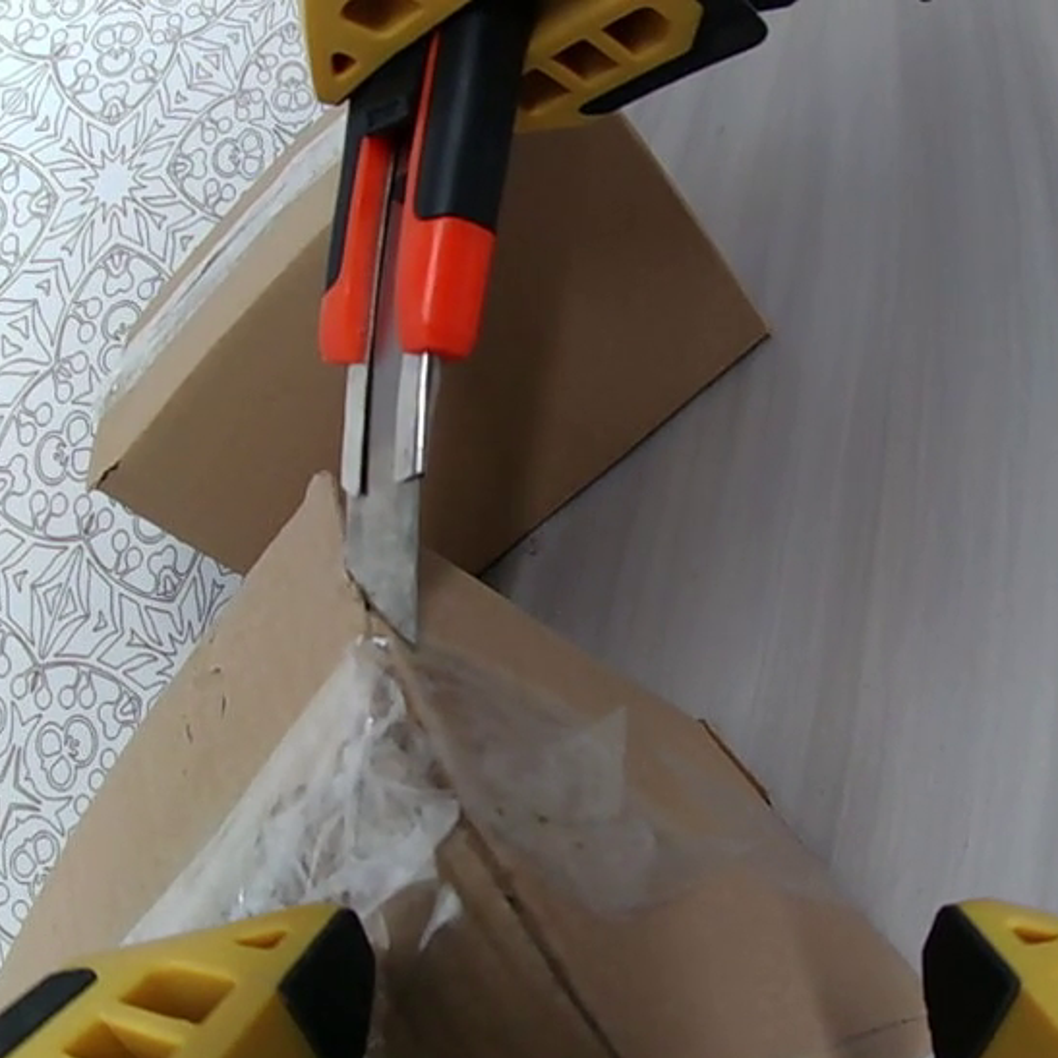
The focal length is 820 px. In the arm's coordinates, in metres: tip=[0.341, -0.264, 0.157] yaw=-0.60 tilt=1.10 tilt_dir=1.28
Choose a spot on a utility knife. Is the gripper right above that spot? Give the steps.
Utility knife: pixel (399, 291)
Where the gripper would land: (904, 964)
Gap right in the image ≈ -0.018 m
Gap up in the image ≈ 0.085 m
Image right, in the arm's axes = (cos(yaw), sin(yaw)) = (cos(-0.60), sin(-0.60)) = (0.825, -0.565)
Image up, in the arm's axes = (-sin(yaw), cos(yaw)) = (0.565, 0.825)
Move = gap right · image right + gap up · image up = -0.018 · (0.825, -0.565) + 0.085 · (0.565, 0.825) = (0.033, 0.080) m
Target = tip + move = (0.341, -0.264) + (0.033, 0.080) = (0.374, -0.184) m
Length of the move = √(0.033² + 0.080²) = 0.087 m
Lined up (within 0.02 m)? 0.087 ≥ 0.02, so no
